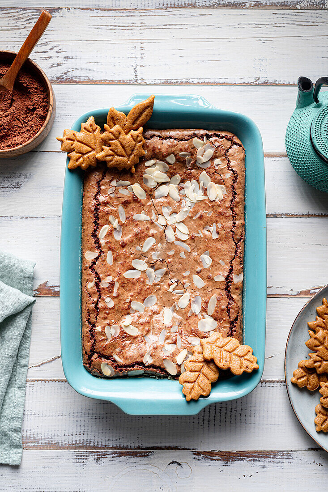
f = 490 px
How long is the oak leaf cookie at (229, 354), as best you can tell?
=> My estimate is 6.9cm.
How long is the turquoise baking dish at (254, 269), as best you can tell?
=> My estimate is 36.0cm.
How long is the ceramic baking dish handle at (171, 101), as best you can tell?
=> My estimate is 10.3cm.
